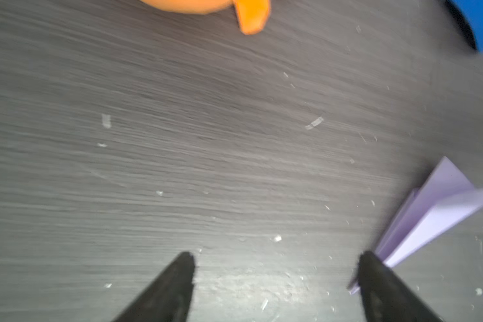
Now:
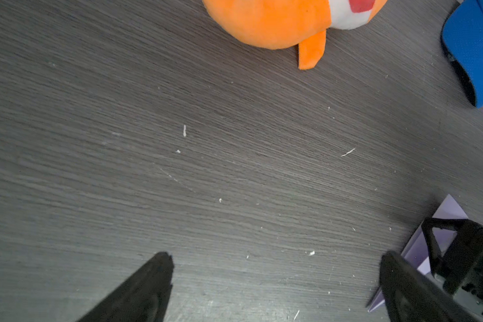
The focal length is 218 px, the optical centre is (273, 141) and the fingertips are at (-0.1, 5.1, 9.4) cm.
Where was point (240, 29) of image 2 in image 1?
out of view
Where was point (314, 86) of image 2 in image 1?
[265, 52]
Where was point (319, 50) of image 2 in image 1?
[263, 7]
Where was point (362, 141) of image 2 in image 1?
[332, 109]
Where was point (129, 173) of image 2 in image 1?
[47, 175]
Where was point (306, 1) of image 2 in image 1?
out of view
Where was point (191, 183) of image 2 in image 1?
[123, 178]
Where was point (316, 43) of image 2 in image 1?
out of view
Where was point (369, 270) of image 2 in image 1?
[349, 250]
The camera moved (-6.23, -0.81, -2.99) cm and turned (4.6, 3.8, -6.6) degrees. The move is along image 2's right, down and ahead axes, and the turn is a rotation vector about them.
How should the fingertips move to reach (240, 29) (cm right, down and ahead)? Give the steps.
In image 1: out of view, so can't triangulate
Depth ≈ 18.6 cm
Right of the camera ≈ -2.9 cm
Down from the camera ≈ -9.0 cm
Offset = (right, down, depth) - fingertips = (-2.9, -9.0, 18.6) - (-0.1, 5.1, 9.4) = (-2.8, -14.1, 9.2) cm
Between the fingers? no
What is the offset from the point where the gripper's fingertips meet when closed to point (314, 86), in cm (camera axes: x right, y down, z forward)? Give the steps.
In image 1: (265, 52)
Lens distortion: small
Without the rotation = (265, 52) rotated by (-4.6, -3.8, 6.6) degrees = (260, 70)
Parallax in x = 260 - 314 = -54 px
Pixels from centre = 260 - 273 = -13 px
Depth = (focal length × move right - pixels from centre × move ahead) / parallax = (218 × (-6.23) - (-13) × (-2.99)) / (-54) = (-1358.14 - 38.87) / (-54) = -1397.01 / (-54) = 25.9 cm
Right of the camera ≈ 4.9 cm
Down from the camera ≈ -6.1 cm
Offset = (right, down, depth) - fingertips = (4.9, -6.1, 25.9) - (-0.1, 5.1, 9.4) = (5.0, -11.2, 16.5) cm
Between the fingers? no
